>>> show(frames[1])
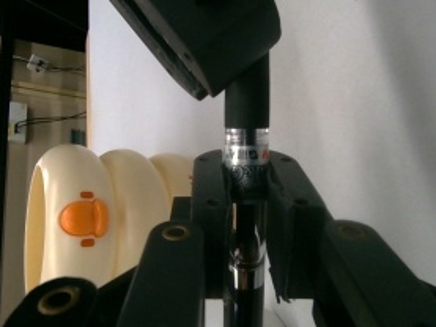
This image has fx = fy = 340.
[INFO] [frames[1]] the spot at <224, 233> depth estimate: 3.0 inches
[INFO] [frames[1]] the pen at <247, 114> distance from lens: 3.3 inches
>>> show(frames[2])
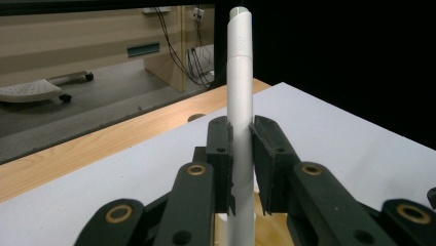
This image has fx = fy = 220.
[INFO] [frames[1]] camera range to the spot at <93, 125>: 18.5 inches
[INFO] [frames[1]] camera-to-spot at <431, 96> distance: 4.8 inches
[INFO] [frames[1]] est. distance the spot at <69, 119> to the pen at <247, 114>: 64.2 inches
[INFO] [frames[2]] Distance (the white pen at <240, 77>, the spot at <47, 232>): 10.4 inches
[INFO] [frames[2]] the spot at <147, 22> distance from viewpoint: 51.7 inches
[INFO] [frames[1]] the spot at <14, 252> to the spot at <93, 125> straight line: 41.5 inches
